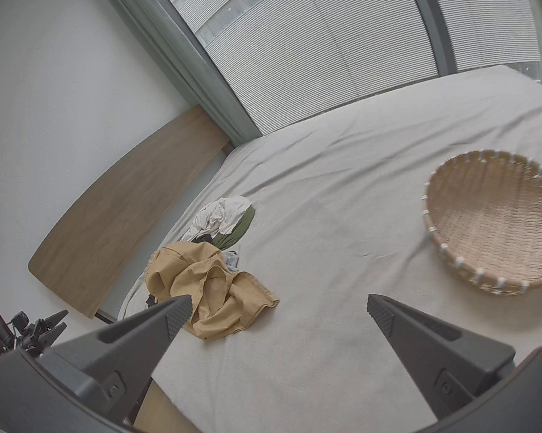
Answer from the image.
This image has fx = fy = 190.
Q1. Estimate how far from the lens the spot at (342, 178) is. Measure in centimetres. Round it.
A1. About 53 centimetres

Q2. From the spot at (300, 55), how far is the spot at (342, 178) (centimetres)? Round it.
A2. About 97 centimetres

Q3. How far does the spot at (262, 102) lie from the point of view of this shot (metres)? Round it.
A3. About 1.24 metres

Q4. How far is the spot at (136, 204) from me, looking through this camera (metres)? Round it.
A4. About 0.90 metres

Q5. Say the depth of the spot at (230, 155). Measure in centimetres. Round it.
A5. About 140 centimetres

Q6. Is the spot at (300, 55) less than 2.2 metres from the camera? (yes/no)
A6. Yes

